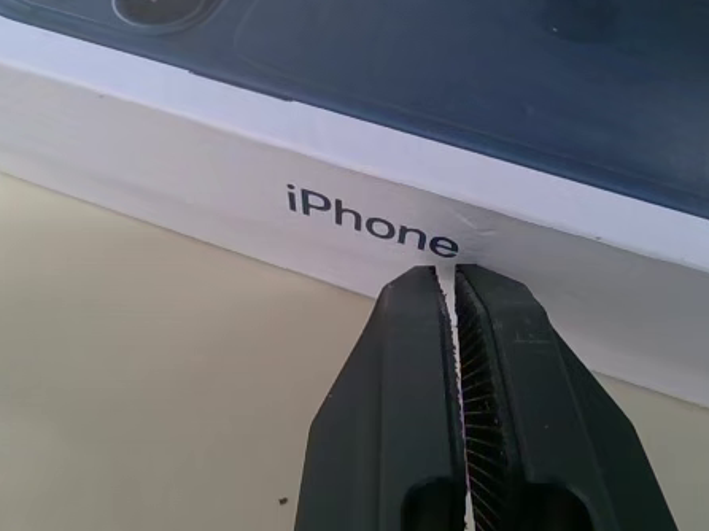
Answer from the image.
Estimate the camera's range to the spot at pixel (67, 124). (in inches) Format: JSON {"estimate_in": 4.1}
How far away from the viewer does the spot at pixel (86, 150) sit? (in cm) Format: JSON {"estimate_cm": 11.0}
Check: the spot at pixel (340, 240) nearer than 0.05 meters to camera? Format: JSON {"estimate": false}
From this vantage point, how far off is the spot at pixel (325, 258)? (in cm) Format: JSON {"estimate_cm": 11.4}
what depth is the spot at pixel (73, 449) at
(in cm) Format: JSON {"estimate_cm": 11.0}
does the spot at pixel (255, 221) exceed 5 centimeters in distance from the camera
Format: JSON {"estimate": true}
